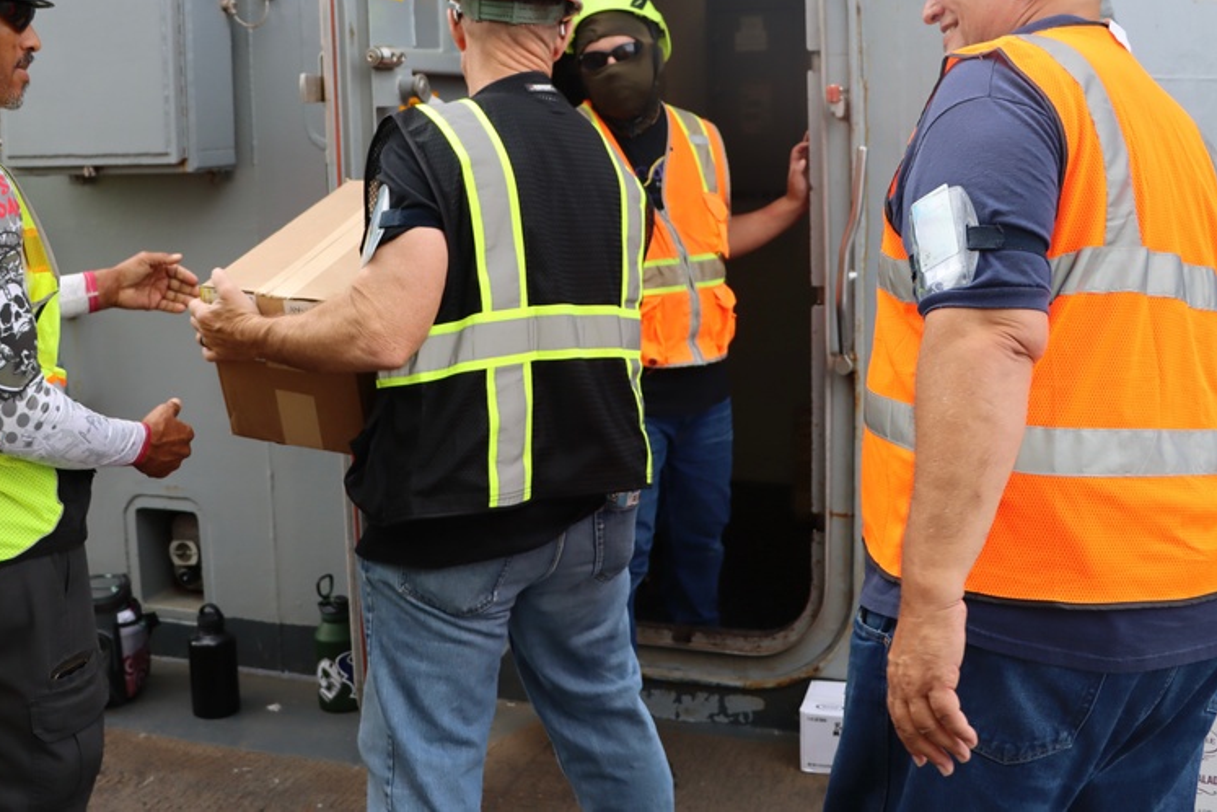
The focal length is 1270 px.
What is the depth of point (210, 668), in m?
4.09
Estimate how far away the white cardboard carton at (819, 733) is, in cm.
355.9
